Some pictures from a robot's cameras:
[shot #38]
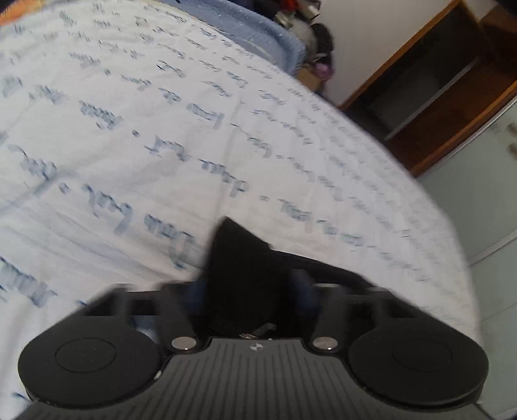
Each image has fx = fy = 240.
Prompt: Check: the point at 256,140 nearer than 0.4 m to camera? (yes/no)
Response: yes

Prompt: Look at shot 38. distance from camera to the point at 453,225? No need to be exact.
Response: 0.95 m

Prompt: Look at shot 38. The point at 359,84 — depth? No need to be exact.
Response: 1.98 m

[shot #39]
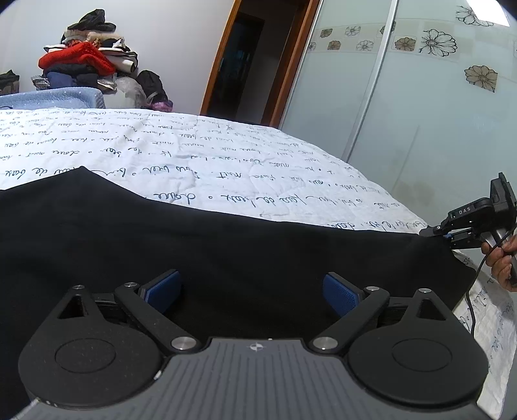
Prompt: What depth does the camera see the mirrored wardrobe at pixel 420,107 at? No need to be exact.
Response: 0.63 m

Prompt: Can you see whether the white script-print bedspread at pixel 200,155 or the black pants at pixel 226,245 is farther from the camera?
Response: the white script-print bedspread

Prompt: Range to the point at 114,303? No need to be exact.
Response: 0.08 m

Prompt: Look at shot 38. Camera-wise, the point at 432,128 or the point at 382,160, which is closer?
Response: the point at 382,160

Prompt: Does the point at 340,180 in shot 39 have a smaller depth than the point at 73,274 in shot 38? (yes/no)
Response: no

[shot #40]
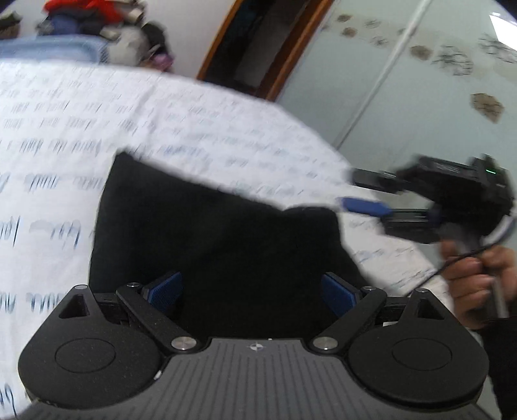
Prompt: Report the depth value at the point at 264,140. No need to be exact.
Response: 0.48 m

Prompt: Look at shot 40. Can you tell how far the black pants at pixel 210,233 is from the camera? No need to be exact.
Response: 0.20 m

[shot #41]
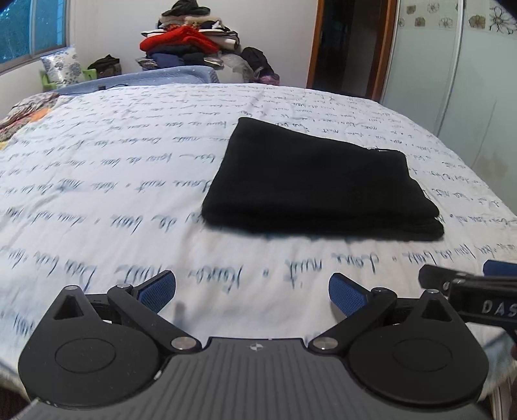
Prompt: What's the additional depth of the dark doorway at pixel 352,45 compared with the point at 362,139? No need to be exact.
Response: 2.54 m

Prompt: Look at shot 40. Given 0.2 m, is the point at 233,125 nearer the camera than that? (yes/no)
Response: no

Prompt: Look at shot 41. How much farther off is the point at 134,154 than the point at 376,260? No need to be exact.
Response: 0.13 m

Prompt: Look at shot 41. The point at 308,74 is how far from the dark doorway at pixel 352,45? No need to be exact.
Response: 1.70 m

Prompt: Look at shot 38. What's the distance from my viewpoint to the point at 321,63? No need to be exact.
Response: 1.67 m

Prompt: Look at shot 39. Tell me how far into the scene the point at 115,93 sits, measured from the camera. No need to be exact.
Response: 1.52 m

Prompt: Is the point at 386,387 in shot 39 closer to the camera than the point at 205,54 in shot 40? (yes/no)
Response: yes

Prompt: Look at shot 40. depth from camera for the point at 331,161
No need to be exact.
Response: 0.57 m

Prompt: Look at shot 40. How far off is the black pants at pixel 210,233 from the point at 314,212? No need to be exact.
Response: 0.14 m

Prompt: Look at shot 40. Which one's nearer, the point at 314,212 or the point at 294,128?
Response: the point at 314,212

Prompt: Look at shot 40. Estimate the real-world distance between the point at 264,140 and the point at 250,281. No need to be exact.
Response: 0.36 m

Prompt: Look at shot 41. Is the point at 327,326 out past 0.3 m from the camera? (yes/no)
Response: no

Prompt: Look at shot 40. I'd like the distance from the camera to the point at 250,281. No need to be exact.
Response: 0.18 m

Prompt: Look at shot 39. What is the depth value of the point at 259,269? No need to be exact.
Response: 0.18 m

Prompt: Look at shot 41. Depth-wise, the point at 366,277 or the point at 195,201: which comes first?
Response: the point at 366,277

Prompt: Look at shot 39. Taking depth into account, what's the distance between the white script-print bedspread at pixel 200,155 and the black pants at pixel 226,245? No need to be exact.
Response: 0.24 m

